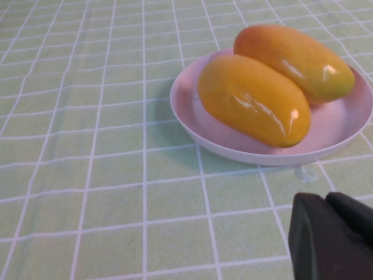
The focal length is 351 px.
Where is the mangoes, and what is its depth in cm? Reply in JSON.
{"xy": [256, 99], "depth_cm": 28.1}
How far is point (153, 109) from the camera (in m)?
0.371
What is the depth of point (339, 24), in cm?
48.0
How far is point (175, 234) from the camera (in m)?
0.254
